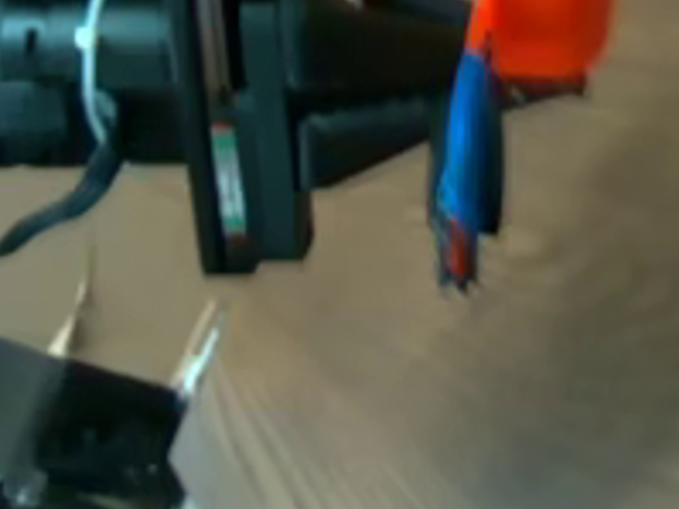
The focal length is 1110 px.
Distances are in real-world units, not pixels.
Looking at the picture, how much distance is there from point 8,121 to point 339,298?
1.431ft

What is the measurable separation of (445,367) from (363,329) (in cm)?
11.3

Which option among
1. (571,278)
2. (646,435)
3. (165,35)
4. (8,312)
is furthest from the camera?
(8,312)

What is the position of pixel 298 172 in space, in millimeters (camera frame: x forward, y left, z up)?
(278, 9, 21)

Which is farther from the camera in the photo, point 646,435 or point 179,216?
point 179,216

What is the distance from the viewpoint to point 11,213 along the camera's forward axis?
0.848 meters

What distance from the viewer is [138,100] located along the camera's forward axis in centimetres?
28.0

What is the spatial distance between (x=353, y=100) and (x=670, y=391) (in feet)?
0.617

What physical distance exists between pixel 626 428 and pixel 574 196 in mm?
121

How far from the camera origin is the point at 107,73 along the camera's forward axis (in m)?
0.278

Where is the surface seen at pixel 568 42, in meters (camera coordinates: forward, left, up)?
(0.259, -0.055, 0.051)

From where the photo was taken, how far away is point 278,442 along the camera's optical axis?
724 millimetres

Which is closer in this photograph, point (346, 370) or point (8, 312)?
point (346, 370)

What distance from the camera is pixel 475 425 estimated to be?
0.510m

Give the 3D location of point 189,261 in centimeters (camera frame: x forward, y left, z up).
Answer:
(89.4, 11.3, -0.3)

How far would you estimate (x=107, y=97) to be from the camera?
0.911 ft

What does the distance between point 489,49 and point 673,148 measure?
0.704 feet

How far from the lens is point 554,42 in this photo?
258 millimetres

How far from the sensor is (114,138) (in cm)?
28.5

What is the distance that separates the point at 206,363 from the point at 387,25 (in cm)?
67.2

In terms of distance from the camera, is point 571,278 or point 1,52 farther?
point 571,278

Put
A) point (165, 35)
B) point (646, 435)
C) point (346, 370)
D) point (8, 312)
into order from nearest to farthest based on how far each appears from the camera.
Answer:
point (165, 35)
point (646, 435)
point (346, 370)
point (8, 312)

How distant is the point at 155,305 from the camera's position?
2.928 ft
